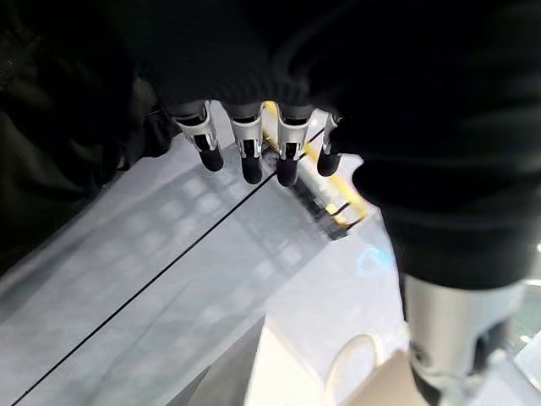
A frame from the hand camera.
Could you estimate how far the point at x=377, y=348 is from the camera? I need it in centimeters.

54.6 centimeters.

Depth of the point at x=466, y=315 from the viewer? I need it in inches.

2.5 inches.

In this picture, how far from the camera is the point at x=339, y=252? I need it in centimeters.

56.9 centimeters.

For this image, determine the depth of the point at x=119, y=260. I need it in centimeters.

53.6 centimeters.

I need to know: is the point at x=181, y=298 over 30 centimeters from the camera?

Yes.

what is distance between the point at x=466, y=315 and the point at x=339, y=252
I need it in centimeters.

51.5 centimeters.

